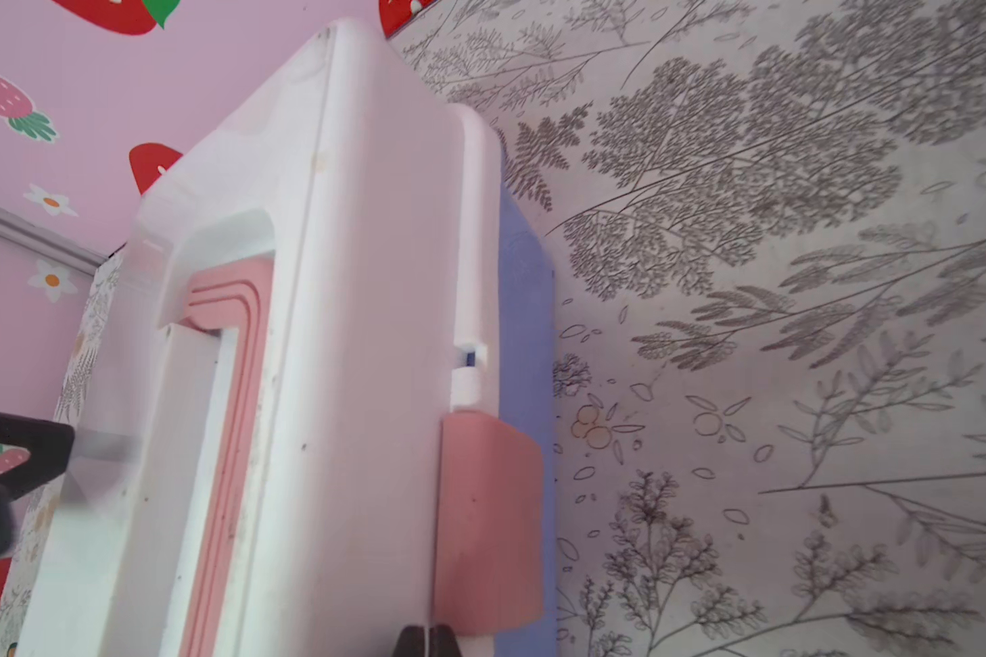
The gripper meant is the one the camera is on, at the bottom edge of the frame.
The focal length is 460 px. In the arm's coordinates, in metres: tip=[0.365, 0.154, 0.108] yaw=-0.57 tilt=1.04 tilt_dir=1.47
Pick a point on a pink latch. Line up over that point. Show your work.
Pink latch: pixel (485, 520)
Where the gripper would land: (494, 644)
Error right in the picture ≈ 0.012 m
Error up in the picture ≈ 0.026 m
Picture right, in the arm's axes = (cos(yaw), sin(yaw)) = (cos(-0.57), sin(-0.57)) = (0.842, -0.540)
Picture up, in the arm's axes = (-sin(yaw), cos(yaw)) = (0.540, 0.842)
Move = error right · picture right + error up · picture up = 0.012 · (0.842, -0.540) + 0.026 · (0.540, 0.842) = (0.024, 0.015) m
Target = tip + move = (0.365, 0.154) + (0.024, 0.015) = (0.389, 0.169) m
Length of the move = √(0.024² + 0.015²) = 0.028 m
Already lined up (within 0.02 m)? 0.028 ≥ 0.02, so no
